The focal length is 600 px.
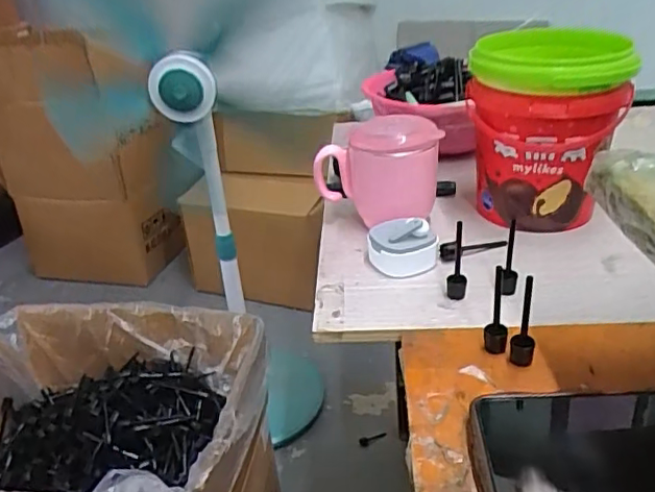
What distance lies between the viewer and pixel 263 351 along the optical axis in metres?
0.87

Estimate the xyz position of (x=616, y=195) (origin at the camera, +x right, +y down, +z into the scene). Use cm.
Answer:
(14.7, -2.6, 30.5)

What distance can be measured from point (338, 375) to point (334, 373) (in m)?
0.01

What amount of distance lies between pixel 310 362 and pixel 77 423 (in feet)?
2.39

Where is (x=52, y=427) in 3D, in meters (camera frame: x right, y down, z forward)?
(-0.400, 0.265, 0.876)

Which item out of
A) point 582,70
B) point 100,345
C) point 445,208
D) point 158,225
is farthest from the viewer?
point 158,225

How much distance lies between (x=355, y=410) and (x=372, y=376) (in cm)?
13.5

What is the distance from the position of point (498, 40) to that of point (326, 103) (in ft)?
4.04

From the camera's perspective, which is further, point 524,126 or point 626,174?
point 524,126

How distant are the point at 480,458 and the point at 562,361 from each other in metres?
0.10

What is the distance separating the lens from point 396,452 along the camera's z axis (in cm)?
121.1

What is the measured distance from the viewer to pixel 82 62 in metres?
1.74

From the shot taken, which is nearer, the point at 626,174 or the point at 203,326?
the point at 626,174

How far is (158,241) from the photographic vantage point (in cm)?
194.5

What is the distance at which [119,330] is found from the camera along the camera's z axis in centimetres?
98.2

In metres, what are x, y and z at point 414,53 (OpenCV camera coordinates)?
(0.122, -0.270, 0.845)

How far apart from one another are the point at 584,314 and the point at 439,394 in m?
0.14

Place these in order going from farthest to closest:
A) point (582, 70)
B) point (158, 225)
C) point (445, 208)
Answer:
point (158, 225)
point (445, 208)
point (582, 70)

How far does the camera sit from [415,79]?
2.330ft

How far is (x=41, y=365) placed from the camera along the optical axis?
1042 millimetres

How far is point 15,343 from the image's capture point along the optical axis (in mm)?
1003

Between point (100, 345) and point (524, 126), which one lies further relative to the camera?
point (100, 345)

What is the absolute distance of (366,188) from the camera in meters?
0.58
